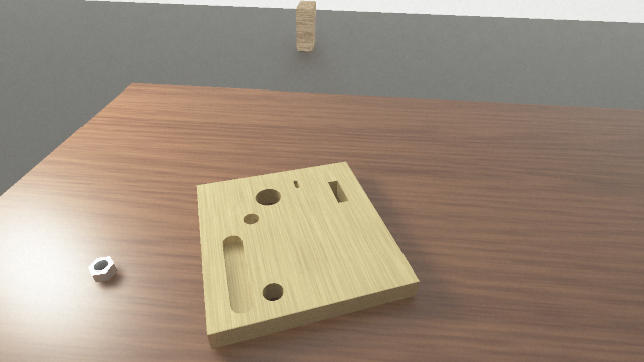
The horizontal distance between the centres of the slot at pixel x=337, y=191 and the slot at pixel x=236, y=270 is 14.4 cm.
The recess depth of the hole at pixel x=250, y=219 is 0.8 cm.
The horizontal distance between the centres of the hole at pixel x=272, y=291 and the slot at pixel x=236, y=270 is 4.0 cm.
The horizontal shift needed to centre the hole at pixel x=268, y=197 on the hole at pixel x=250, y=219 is 3.7 cm.
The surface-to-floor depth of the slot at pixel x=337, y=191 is 1.9 cm.
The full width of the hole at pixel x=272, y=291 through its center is 1.8 cm.
